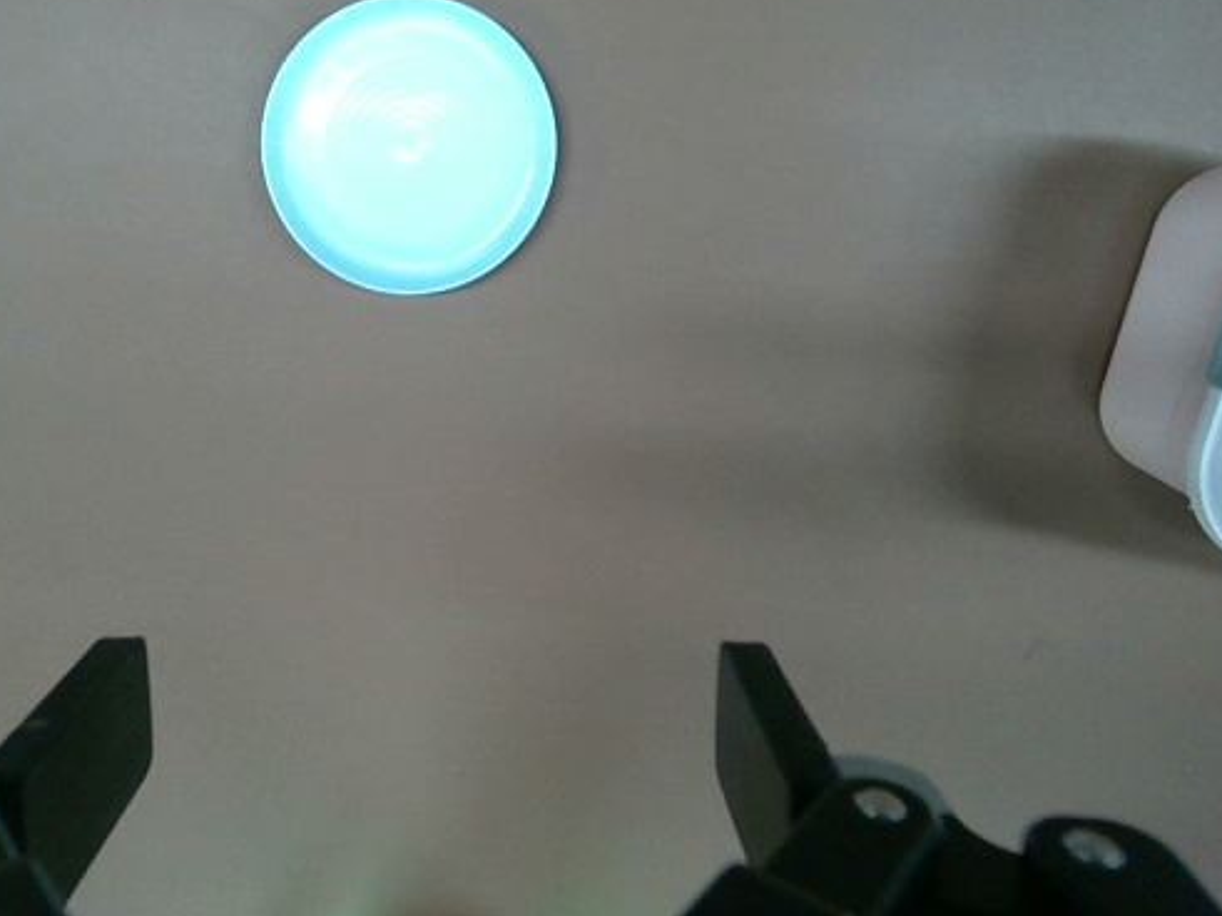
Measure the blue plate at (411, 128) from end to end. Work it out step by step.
Physical size ≈ 18.4 cm
Opposite edges: (304, 39), (513, 248)
Size in pixels = √((513 - 304)² + (248 - 39)²) = 296 px
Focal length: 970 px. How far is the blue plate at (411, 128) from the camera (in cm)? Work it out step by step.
Depth = focal length × physical size / size in pixels = 970 × 18.4 / 296 = 60.3 cm
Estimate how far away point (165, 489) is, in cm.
66.5
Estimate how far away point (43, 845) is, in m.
0.119
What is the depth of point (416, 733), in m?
0.684
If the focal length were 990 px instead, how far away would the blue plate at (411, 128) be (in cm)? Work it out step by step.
Depth = focal length × physical size / size in pixels = 990 × 18.4 / 296 = 61.5 cm
